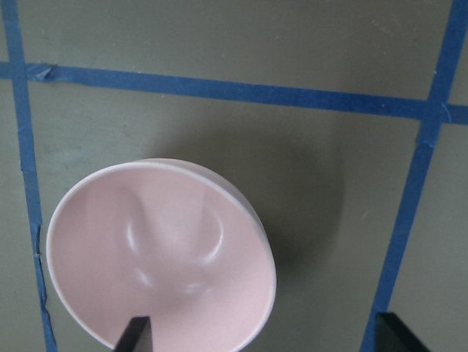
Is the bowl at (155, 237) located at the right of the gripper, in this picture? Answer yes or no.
No.

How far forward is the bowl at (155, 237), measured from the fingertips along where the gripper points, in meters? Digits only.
0.077

